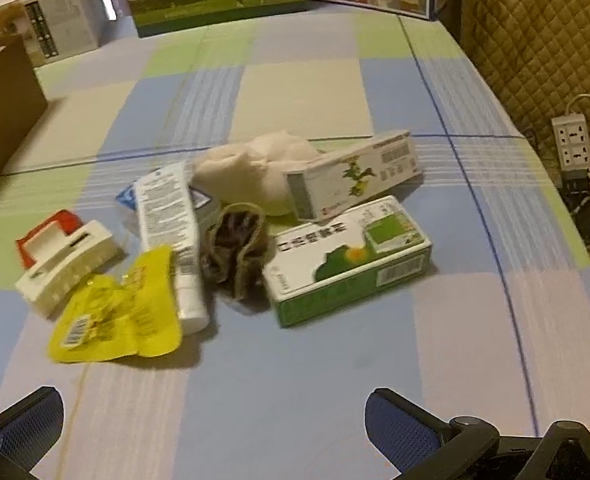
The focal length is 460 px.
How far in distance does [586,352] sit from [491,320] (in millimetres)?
80

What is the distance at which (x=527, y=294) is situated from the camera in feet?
1.05

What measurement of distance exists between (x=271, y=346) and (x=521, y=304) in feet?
0.61

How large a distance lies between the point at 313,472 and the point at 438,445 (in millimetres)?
179

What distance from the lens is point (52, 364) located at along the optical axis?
0.30m

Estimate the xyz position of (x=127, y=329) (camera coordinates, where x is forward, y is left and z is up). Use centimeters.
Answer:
(29.4, 11.1, -5.9)

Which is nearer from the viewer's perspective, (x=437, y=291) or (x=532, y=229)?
(x=437, y=291)

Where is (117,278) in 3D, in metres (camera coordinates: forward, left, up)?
(0.351, 0.140, -0.030)

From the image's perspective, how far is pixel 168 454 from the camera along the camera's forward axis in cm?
25.1

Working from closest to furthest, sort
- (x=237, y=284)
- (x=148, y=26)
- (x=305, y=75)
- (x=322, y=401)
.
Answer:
(x=322, y=401), (x=237, y=284), (x=305, y=75), (x=148, y=26)

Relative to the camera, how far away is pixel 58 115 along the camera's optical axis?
0.55 metres

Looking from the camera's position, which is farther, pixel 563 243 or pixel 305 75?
pixel 305 75

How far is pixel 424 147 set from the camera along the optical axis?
1.459 feet

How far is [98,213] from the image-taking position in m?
0.41

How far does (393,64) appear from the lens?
56.2 centimetres

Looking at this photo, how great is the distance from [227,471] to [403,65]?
50.8 cm

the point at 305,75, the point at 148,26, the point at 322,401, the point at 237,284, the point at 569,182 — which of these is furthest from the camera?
the point at 569,182

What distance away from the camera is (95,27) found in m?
0.68

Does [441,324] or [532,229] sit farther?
[532,229]

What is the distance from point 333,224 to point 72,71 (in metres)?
0.54

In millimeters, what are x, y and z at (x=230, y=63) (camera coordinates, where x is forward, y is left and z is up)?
(588, 79, 235)

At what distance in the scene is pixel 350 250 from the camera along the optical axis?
0.32 m

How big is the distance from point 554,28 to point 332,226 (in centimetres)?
73.7
